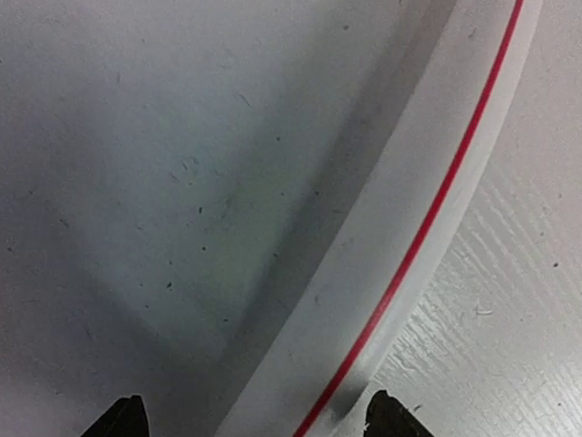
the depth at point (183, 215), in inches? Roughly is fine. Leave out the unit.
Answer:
4
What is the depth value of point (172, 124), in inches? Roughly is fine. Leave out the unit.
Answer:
4
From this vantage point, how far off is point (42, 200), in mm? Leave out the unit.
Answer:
90
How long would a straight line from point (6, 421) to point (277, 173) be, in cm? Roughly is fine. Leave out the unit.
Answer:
11
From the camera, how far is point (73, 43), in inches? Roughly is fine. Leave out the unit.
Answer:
4
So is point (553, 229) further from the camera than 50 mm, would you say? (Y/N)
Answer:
Y
